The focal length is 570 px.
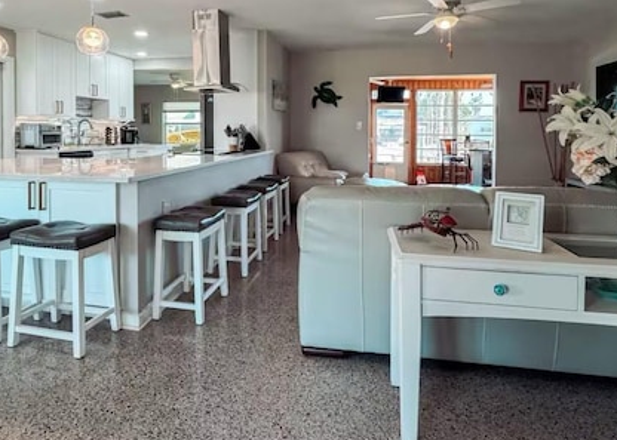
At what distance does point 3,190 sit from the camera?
10.9 ft

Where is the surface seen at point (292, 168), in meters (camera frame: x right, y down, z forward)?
(-0.23, -0.72, 7.86)

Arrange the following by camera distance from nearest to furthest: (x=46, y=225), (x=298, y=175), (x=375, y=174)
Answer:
(x=46, y=225), (x=298, y=175), (x=375, y=174)

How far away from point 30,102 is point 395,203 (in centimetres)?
582

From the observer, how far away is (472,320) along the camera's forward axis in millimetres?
2653

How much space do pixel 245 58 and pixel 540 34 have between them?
12.8 feet

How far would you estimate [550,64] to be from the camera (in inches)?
347

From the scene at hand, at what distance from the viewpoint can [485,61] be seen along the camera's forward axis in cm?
886

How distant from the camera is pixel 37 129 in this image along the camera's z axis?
22.7 ft

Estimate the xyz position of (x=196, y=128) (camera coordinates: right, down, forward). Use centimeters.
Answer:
(-268, -220, 1330)

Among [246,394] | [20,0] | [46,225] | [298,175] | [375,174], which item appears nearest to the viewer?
[246,394]

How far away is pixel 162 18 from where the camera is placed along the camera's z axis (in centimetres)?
619

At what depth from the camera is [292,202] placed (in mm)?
7754

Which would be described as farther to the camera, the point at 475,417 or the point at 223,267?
the point at 223,267

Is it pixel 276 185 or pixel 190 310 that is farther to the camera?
pixel 276 185

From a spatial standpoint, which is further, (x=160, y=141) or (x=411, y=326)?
(x=160, y=141)

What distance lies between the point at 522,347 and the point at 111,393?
5.97 ft

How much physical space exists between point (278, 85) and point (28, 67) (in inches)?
129

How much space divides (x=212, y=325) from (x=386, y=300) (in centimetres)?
112

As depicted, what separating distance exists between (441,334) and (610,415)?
0.70 m

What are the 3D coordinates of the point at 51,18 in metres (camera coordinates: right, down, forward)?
(-2.88, -2.26, 6.05)

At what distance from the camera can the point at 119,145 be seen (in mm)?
8300

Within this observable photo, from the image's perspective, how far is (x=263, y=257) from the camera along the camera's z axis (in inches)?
203
